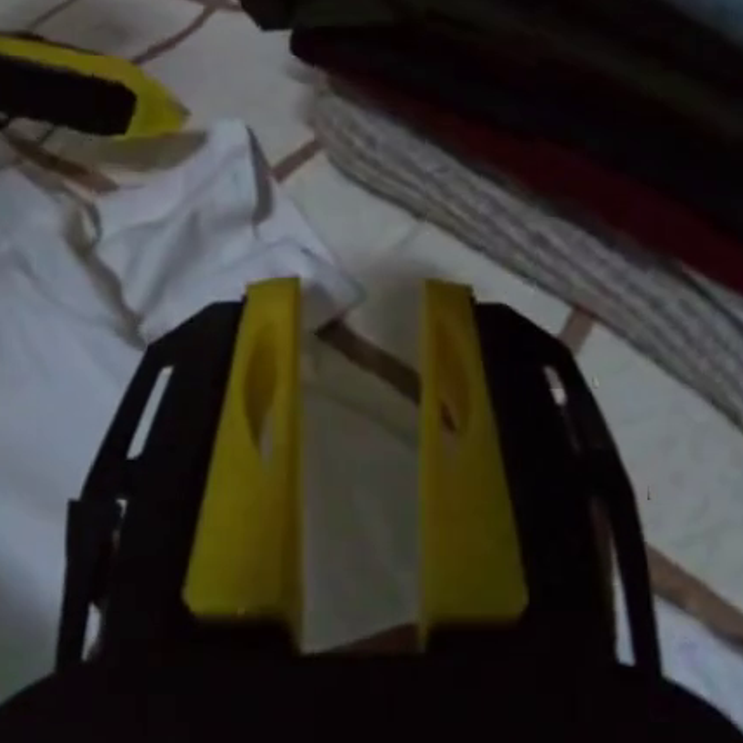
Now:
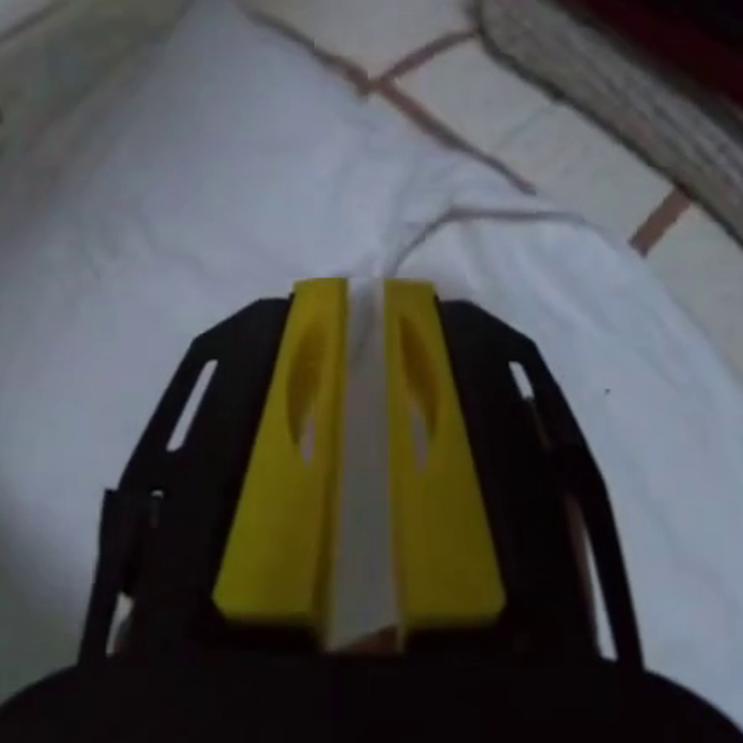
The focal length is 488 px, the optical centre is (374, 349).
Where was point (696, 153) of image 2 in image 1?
[589, 282]
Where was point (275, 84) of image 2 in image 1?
[106, 276]
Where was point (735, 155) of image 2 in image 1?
[638, 281]
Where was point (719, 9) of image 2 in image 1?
[589, 126]
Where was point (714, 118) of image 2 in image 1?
[606, 241]
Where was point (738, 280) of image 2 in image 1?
[658, 410]
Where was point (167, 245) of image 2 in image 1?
[41, 487]
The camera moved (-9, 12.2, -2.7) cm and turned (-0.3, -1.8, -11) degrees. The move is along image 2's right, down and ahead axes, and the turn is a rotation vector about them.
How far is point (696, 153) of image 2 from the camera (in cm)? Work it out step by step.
In image 1: (589, 282)
Lens distortion: too large to triangulate
Depth by eye ~ 28.2 cm
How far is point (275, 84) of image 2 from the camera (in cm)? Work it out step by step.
In image 1: (106, 276)
Lens distortion: too large to triangulate
Depth by eye ~ 35.1 cm
